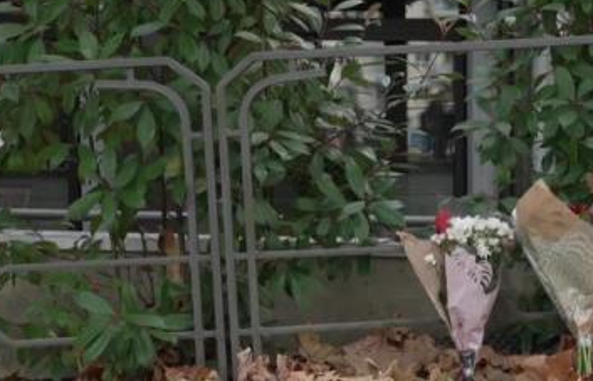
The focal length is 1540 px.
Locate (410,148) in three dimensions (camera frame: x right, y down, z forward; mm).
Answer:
(629, -232, 8484)

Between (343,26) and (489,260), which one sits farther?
(343,26)

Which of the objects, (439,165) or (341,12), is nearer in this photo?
(341,12)

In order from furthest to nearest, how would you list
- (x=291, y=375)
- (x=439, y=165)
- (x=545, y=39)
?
(x=439, y=165) → (x=545, y=39) → (x=291, y=375)

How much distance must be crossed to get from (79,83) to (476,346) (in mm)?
2013

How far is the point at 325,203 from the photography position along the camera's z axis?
670 centimetres

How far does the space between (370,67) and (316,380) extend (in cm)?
237

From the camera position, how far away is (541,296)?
22.6 ft

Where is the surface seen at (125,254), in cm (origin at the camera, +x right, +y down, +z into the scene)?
(-77, 29, 696)

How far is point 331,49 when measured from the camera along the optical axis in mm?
6552

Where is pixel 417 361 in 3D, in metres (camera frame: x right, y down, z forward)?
(0.52, 0.74, 6.58)

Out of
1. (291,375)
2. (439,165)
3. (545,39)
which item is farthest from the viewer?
(439,165)

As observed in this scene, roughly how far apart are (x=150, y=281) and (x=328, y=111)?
42.9 inches

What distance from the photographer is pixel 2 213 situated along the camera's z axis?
23.0 ft

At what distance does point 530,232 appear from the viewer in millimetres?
6205

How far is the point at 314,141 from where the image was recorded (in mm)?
6750

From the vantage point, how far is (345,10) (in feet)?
23.1

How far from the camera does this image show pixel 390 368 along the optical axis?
5.93 m

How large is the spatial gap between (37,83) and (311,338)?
62.9 inches

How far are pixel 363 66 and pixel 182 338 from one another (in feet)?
4.92

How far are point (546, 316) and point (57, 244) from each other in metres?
2.19

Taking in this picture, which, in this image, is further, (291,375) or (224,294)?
(224,294)

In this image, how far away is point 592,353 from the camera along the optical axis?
6.21 meters
